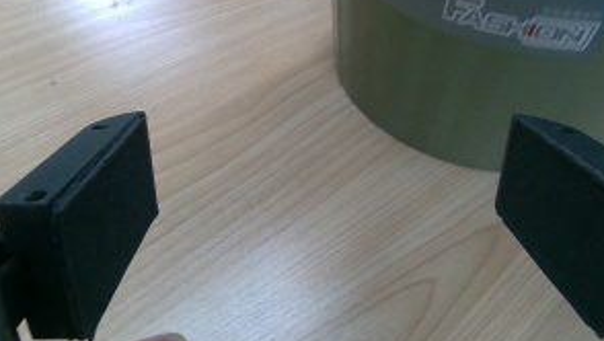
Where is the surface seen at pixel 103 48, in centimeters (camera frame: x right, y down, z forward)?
(-11.9, -7.4, 26.4)

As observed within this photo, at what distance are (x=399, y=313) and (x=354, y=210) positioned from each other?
0.154 feet

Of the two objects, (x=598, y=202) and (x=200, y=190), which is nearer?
(x=598, y=202)

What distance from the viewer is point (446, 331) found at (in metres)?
0.165

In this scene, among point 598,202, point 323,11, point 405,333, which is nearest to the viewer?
point 598,202

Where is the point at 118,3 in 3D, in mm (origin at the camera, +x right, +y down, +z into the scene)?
(-123, -112, 293)

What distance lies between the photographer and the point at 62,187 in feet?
0.242

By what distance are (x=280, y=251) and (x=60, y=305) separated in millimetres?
114

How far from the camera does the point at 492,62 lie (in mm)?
156

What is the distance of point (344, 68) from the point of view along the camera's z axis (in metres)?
0.228

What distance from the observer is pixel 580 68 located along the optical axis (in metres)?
0.150

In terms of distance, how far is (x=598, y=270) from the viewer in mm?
75

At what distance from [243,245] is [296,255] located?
0.023 m

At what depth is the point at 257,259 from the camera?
0.182 m

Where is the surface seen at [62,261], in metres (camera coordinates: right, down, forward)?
(-0.039, 0.015, 0.073)

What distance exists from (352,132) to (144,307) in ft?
0.402

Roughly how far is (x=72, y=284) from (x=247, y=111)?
165 millimetres

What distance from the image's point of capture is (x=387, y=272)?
0.587 feet

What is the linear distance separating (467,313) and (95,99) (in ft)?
0.681

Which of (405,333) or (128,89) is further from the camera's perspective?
(128,89)

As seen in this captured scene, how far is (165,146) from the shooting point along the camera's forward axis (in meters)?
0.218

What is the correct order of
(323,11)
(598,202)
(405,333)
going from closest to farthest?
1. (598,202)
2. (405,333)
3. (323,11)

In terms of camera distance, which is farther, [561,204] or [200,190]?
[200,190]
